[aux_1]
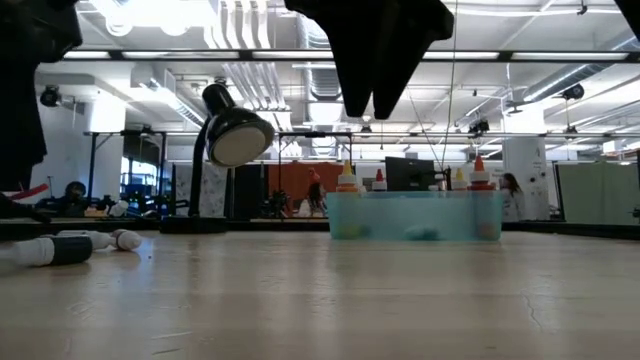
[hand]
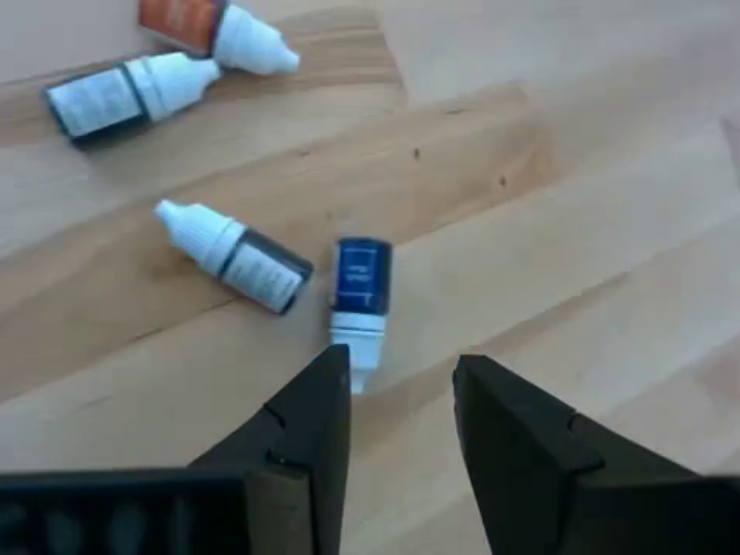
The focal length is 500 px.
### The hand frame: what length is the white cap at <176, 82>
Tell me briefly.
around 23 millimetres

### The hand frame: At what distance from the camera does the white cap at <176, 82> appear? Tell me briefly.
The white cap at <176, 82> sits about 146 millimetres away.

